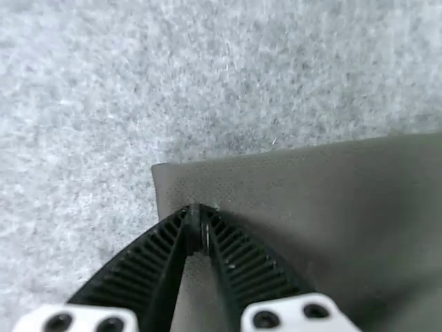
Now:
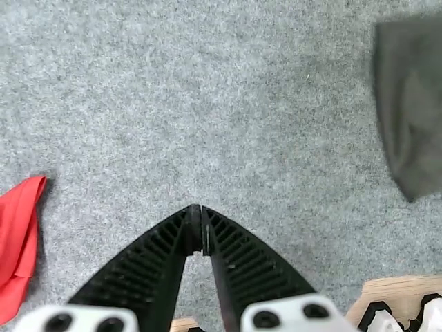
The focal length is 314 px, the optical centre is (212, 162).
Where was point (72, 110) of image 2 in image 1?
out of view
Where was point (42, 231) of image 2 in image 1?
out of view
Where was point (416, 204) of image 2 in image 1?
out of view
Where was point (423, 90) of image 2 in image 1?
out of view
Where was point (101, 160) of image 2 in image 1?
out of view
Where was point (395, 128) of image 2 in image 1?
out of view
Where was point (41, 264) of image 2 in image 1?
out of view
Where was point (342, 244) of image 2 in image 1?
out of view
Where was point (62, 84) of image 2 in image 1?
out of view
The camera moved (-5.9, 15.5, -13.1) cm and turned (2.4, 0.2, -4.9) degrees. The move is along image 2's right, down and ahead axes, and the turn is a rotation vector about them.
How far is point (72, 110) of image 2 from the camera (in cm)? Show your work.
Match in image 1: out of view, so can't triangulate
Depth ≈ 26.7 cm
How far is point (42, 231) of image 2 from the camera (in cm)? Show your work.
Match in image 1: out of view, so can't triangulate
Depth ≈ 27.7 cm
